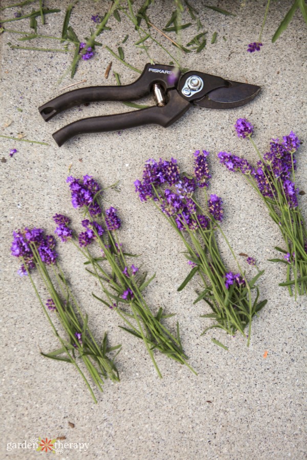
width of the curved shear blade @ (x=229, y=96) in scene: 1.0 in.
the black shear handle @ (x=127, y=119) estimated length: 5.1 in.
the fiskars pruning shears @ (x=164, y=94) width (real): 2.1 in.
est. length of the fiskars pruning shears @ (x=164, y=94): 7.9 in.
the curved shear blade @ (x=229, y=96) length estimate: 2.5 in.
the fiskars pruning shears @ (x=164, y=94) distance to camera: 17.9 in.
